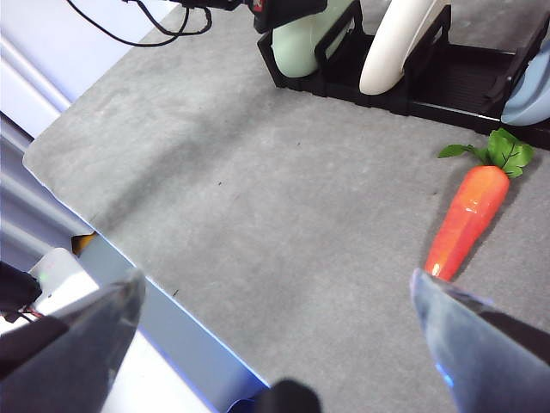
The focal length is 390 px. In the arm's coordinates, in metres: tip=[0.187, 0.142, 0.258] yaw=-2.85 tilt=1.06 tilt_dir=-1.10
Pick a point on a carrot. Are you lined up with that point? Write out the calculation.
Carrot: at (468, 211)
Spot straight below the gripper: below the image
Gap right in the image ≈ 0.117 m
Gap up in the image ≈ 0.155 m
Image right, in the arm's axes = (cos(yaw), sin(yaw)) = (cos(-2.85), sin(-2.85)) = (-0.958, -0.287)
Image up, in the arm's axes = (-sin(yaw), cos(yaw)) = (0.287, -0.958)
Move = gap right * image right + gap up * image up = 0.117 * (-0.958, -0.287) + 0.155 * (0.287, -0.958) = (-0.068, -0.182) m
New position = tip + move = (0.187, 0.142) + (-0.068, -0.182) = (0.119, -0.040) m
Distance to move = sqrt((-0.068)^2 + (-0.182)^2) = 0.194 m
Lined up (within 0.02 m)? 0.194 >= 0.02, so no
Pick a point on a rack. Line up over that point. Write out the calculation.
Rack: at (430, 86)
Spot straight below the gripper: below the image
Gap right in the image ≈ 0.128 m
Gap up in the image ≈ 0.355 m
Image right, in the arm's axes = (cos(yaw), sin(yaw)) = (cos(-2.85), sin(-2.85)) = (-0.958, -0.287)
Image up, in the arm's axes = (-sin(yaw), cos(yaw)) = (0.287, -0.958)
Move = gap right * image right + gap up * image up = 0.128 * (-0.958, -0.287) + 0.355 * (0.287, -0.958) = (-0.021, -0.377) m
New position = tip + move = (0.187, 0.142) + (-0.021, -0.377) = (0.166, -0.235) m
Distance to move = sqrt((-0.021)^2 + (-0.377)^2) = 0.378 m
Lined up before moving (within 0.02 m)? 0.378 >= 0.02, so no
